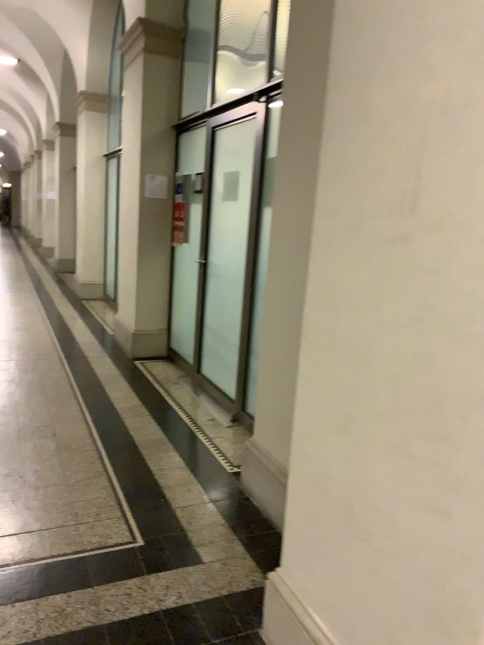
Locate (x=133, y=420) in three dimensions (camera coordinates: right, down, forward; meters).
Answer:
(-0.71, 0.70, 3.54)

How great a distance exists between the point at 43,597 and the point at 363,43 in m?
2.05

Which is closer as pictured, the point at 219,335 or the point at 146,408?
the point at 146,408

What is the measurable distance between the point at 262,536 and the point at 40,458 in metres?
1.34

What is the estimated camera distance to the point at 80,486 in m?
2.65

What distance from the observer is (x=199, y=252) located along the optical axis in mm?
4621

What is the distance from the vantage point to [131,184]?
4.98 metres

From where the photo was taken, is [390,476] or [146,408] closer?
[390,476]

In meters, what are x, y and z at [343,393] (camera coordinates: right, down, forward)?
(0.28, 0.21, 1.46)

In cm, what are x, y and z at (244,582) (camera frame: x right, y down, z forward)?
(1, 102, 204)

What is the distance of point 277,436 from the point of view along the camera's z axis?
8.61 ft

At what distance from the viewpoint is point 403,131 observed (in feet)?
3.99

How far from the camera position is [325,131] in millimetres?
1536

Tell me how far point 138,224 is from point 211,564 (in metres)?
3.44

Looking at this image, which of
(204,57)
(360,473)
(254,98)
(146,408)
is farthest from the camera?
(204,57)

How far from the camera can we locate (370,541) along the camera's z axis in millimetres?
1339

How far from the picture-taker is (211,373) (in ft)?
14.5

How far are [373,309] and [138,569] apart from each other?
145 centimetres

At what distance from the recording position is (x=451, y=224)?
1.08m

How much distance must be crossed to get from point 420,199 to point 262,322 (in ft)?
7.51

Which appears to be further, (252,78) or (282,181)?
(252,78)

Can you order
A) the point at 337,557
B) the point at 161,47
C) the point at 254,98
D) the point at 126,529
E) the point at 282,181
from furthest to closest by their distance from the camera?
the point at 161,47 > the point at 254,98 > the point at 282,181 > the point at 126,529 > the point at 337,557

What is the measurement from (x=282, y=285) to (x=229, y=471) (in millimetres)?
1104
